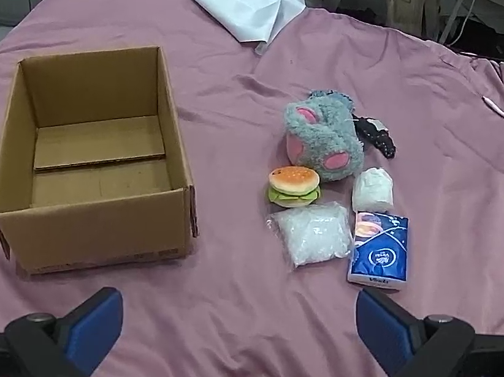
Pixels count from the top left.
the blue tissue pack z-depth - 0.405 m.
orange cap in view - False.
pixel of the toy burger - [294, 186]
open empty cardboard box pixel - [89, 160]
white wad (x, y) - [373, 189]
